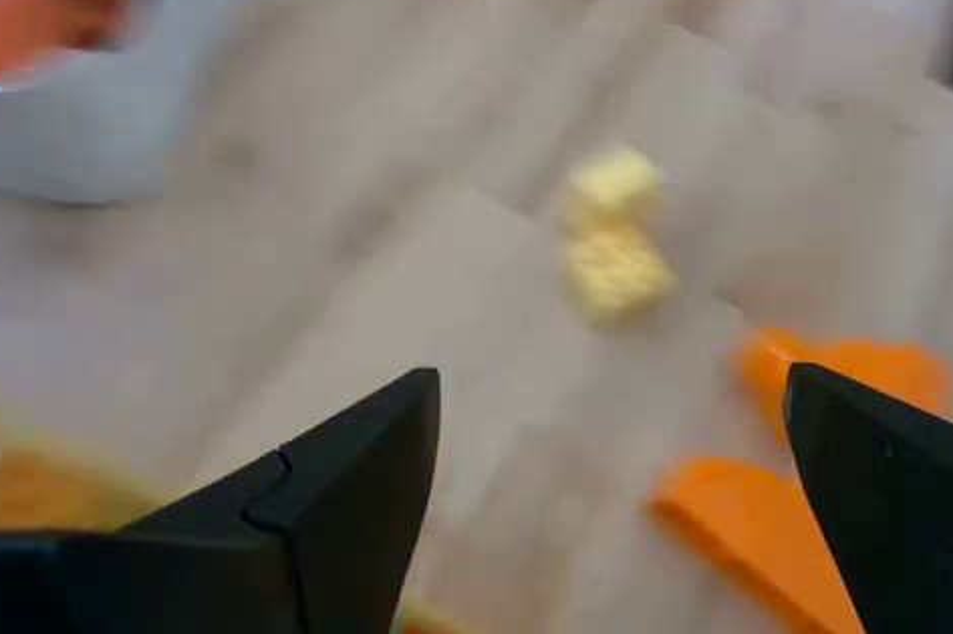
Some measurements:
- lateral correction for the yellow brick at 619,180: Right
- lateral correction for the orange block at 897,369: Right
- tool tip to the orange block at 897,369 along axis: 12.3 centimetres
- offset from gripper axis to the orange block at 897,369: Right 11.9 centimetres, down 6.1 centimetres
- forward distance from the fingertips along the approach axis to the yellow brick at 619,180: 17.6 centimetres
